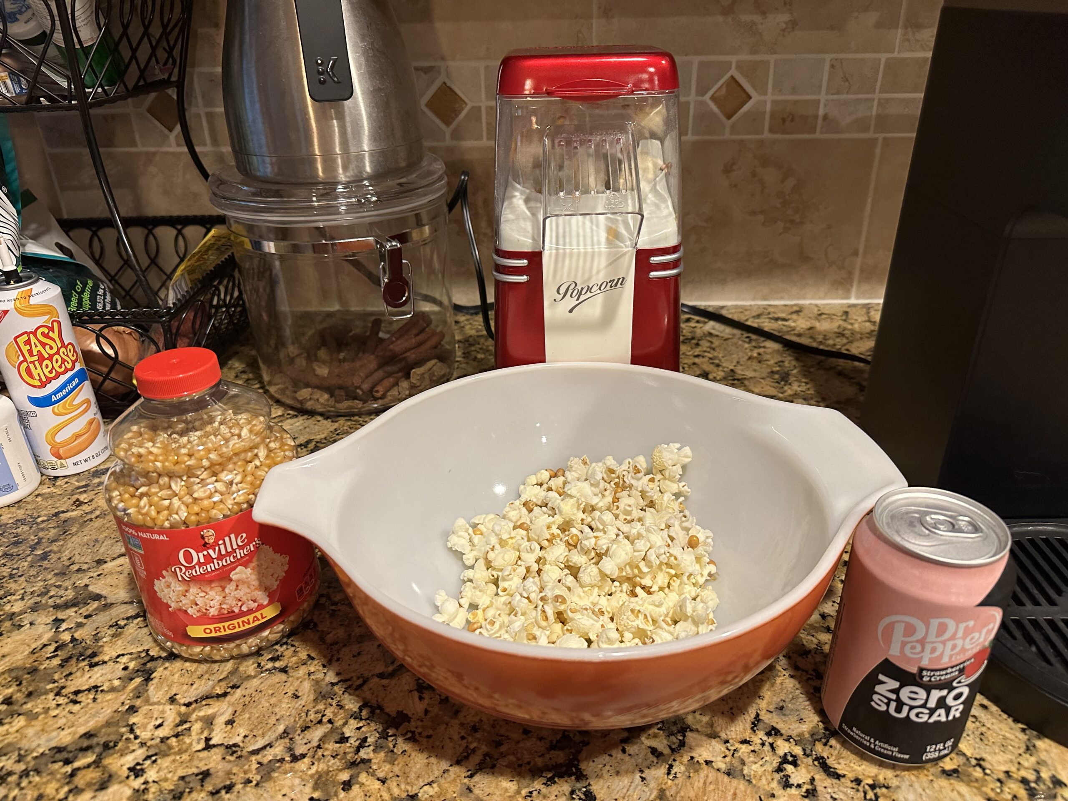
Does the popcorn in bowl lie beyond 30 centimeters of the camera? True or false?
true

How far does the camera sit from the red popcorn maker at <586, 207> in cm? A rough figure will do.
roughly 64 centimeters

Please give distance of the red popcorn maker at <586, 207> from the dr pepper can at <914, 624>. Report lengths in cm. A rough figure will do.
roughly 33 centimeters

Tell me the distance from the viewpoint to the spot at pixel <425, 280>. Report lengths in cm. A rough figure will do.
roughly 77 centimeters

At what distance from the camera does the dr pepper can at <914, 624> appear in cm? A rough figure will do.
roughly 43 centimeters

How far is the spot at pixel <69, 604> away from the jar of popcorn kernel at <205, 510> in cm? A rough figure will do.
roughly 14 centimeters

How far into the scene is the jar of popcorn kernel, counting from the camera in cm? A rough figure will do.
roughly 50 centimeters

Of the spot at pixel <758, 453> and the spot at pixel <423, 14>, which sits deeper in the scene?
the spot at pixel <423, 14>

